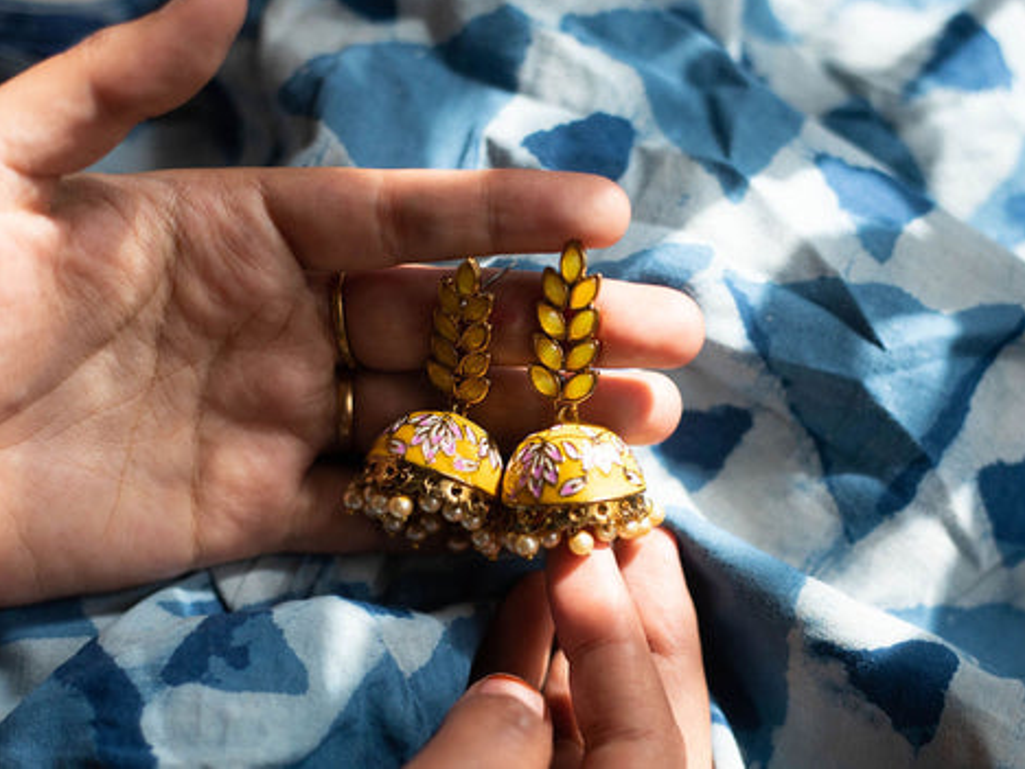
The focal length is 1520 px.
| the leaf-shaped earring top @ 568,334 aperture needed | 0.011 meters |
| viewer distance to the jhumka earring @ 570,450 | 0.290 meters |
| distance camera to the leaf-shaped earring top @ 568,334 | 0.298 meters |
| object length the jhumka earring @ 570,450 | 0.059 meters |
